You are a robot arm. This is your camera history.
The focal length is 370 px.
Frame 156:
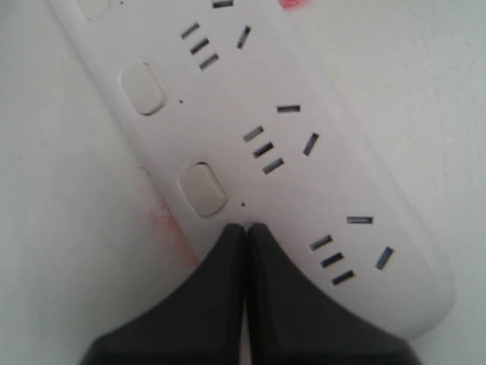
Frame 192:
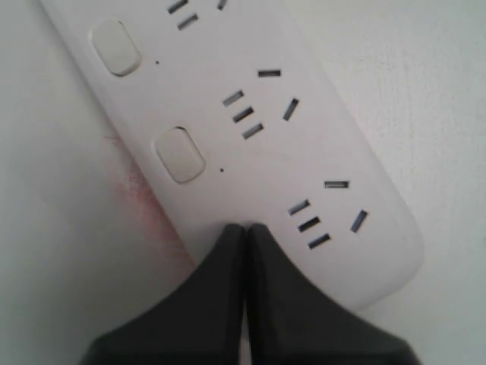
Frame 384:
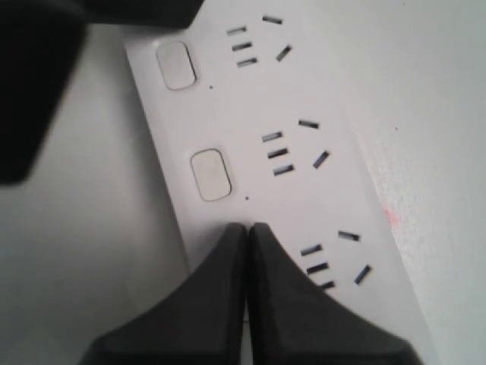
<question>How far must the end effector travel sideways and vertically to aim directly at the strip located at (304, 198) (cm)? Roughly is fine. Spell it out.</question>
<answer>right: two centimetres and up: two centimetres</answer>
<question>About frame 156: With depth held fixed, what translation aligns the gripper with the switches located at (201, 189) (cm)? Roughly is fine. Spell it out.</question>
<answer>left: two centimetres and up: two centimetres</answer>
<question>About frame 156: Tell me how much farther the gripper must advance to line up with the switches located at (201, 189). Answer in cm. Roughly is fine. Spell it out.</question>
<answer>two centimetres</answer>
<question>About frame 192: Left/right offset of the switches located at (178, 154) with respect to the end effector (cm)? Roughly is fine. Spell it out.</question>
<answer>left: two centimetres</answer>
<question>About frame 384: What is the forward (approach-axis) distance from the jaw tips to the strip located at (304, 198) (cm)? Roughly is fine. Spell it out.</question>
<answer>one centimetre</answer>
